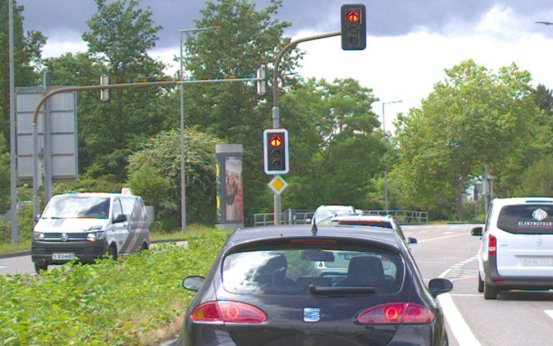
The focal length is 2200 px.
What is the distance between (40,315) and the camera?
736 inches

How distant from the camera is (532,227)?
3865 cm

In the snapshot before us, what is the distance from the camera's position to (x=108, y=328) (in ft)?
58.4

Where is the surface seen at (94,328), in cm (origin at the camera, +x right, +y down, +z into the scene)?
(-147, 125, 1783)

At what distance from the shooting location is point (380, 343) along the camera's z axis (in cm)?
1317

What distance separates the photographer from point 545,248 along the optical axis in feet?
127

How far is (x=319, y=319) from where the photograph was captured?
43.1ft

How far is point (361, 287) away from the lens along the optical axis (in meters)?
13.8

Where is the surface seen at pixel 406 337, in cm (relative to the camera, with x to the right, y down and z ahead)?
(78, 98, 1319)

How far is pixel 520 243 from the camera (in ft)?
127

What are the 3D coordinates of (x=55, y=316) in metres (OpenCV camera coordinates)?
(-1.87, 1.21, 18.76)

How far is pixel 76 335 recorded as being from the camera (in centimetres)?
1778
